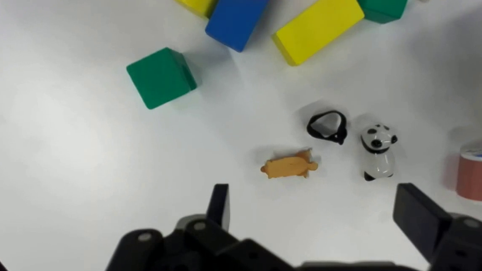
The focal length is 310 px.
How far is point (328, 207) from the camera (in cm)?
29.5
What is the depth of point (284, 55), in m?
0.243
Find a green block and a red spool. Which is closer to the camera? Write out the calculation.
Green block: at (160, 78), depth ≈ 19.3 cm
Red spool: at (477, 177), depth ≈ 27.0 cm
Comparison: 19.3 < 27.0
Closer to the camera: green block
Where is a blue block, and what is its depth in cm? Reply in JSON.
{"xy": [237, 20], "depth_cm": 21.5}
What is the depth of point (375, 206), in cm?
29.9
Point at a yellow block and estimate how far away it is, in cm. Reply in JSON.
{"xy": [318, 30], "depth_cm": 22.1}
